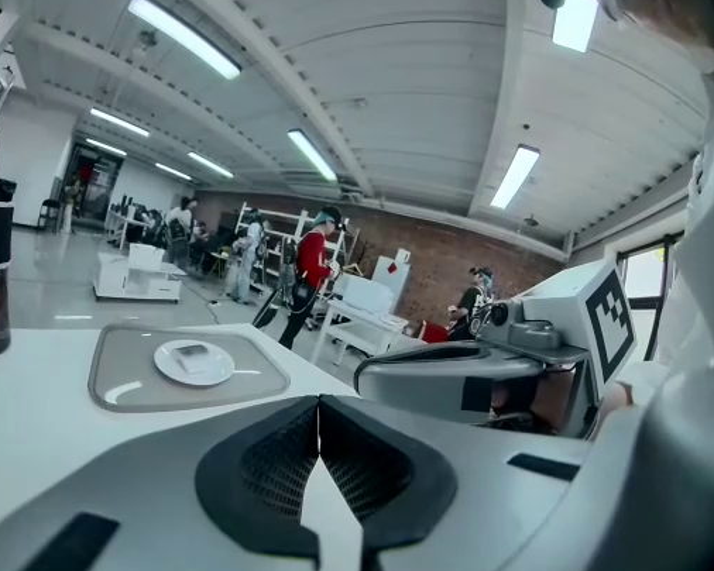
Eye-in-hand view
Q1. Give me the range from the camera to the spot at (299, 140).
A1. The photo places the spot at (299, 140) at a depth of 2.66 meters.

Q2. Give the pixel coordinates of a plate.
A2. (195, 363)

Q3. What's the distance to the spot at (281, 169) from the camera position?
A3. Judging by eye, the spot at (281, 169) is 4.32 meters from the camera.

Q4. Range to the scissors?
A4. The camera can't see the scissors from here.

